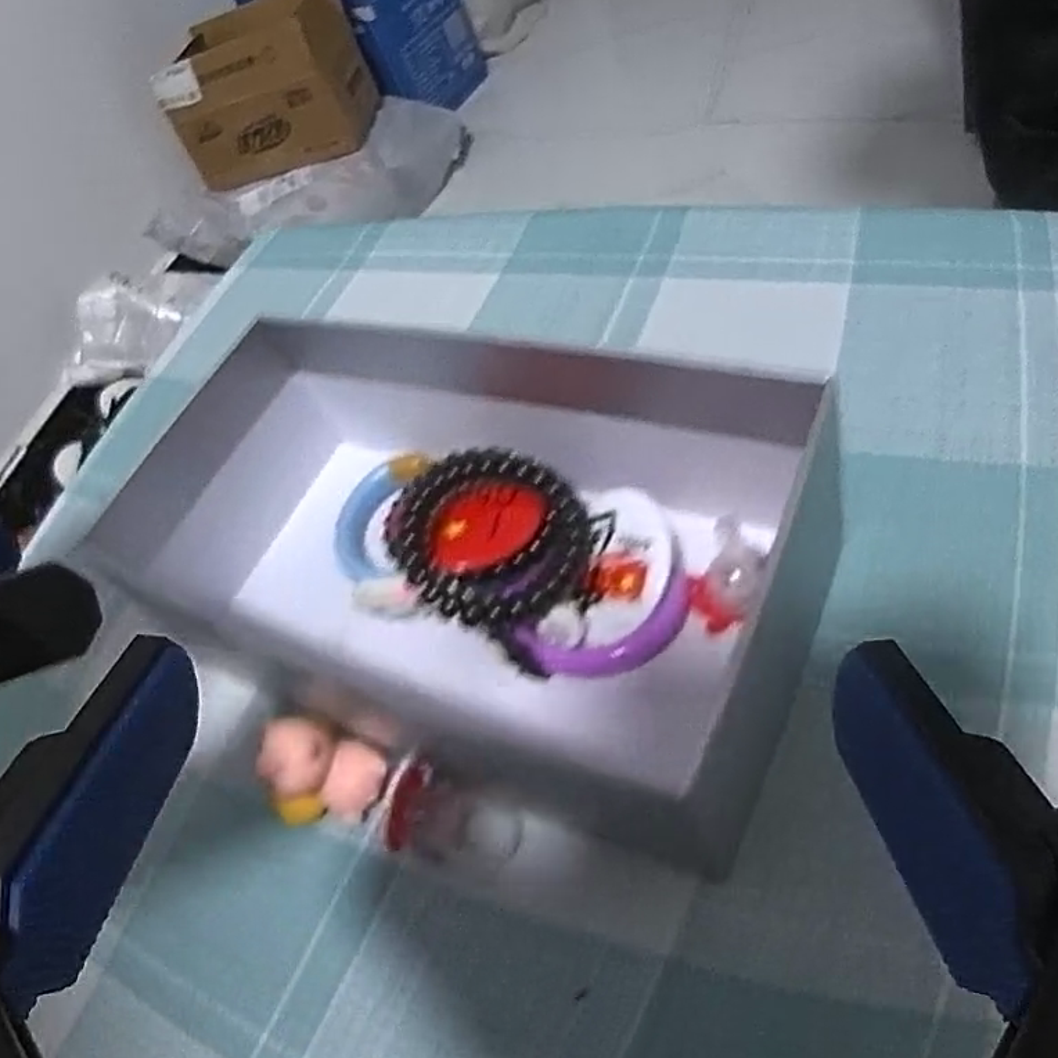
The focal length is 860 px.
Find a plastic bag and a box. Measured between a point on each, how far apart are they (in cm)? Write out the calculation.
Plastic bag: at (416, 143), depth ≈ 119.7 cm
Box: at (270, 86), depth ≈ 107.1 cm
Difference across the image ≈ 19.5 cm
Depth difference = 119.7 − 107.1 = 12.6 cm
Straight-line distance = √(difference across the image² + depth difference²) = √(19.5² + 12.6²) = 23.2 cm
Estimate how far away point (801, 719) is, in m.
0.184
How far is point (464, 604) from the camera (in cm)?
20.5
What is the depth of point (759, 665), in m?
0.147
